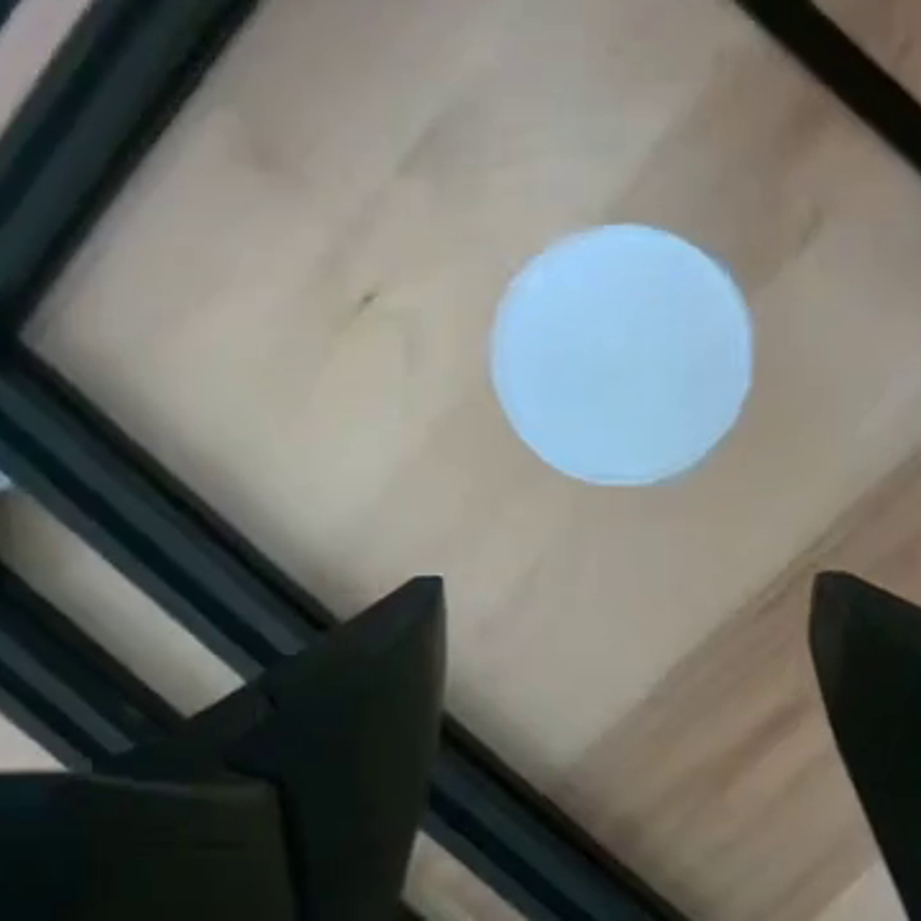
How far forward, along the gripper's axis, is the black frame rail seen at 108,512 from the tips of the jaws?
0.093 meters or so.
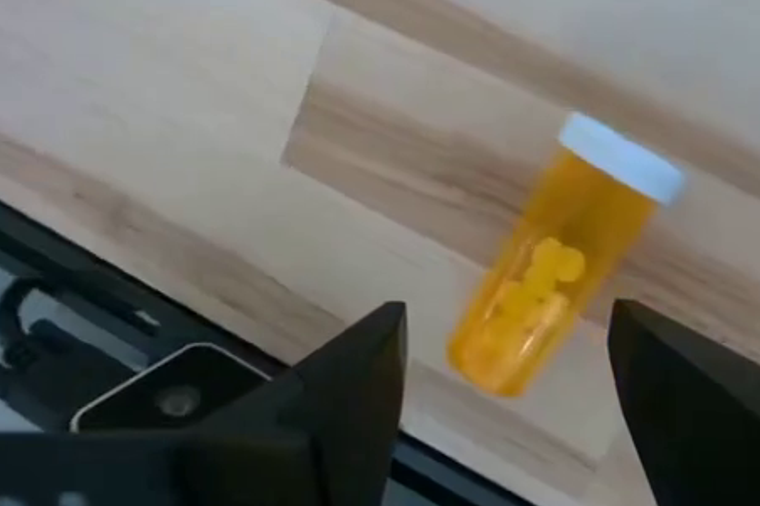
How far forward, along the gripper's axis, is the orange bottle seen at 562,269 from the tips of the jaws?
0.009 meters or so.
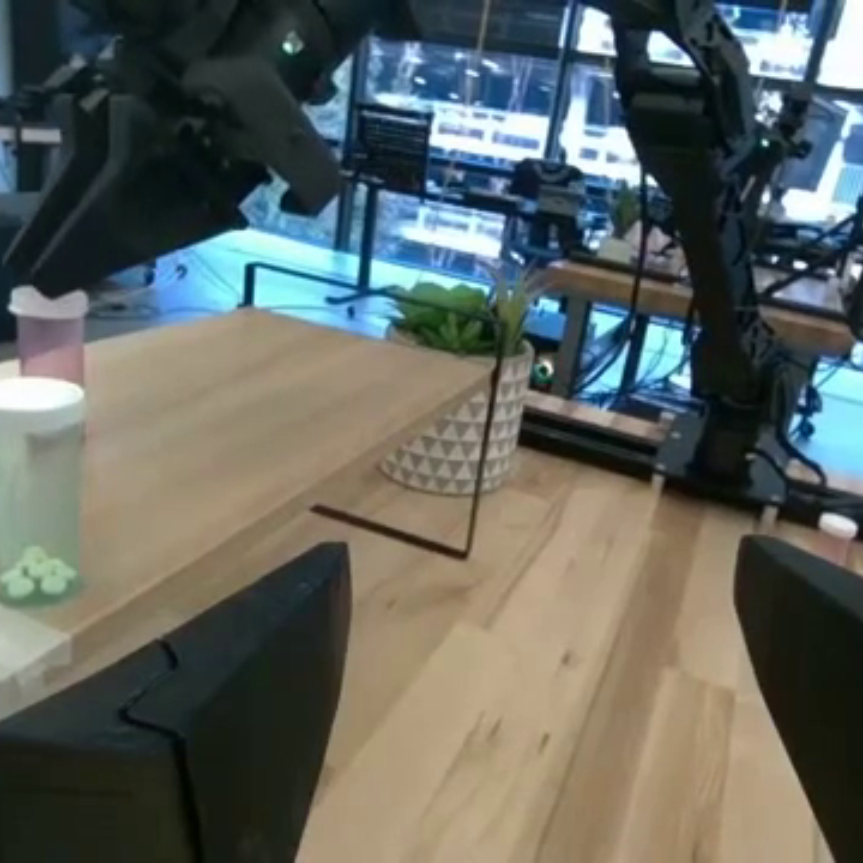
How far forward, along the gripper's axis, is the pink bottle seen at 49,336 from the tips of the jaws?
0.201 meters or so.
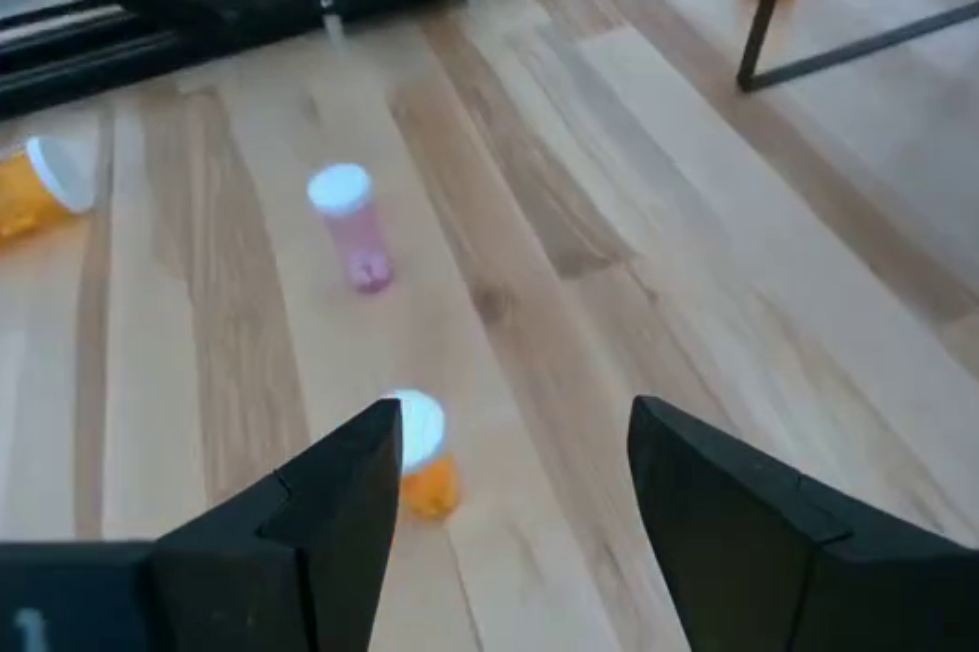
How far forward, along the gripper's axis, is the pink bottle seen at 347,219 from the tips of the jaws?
0.158 meters or so.
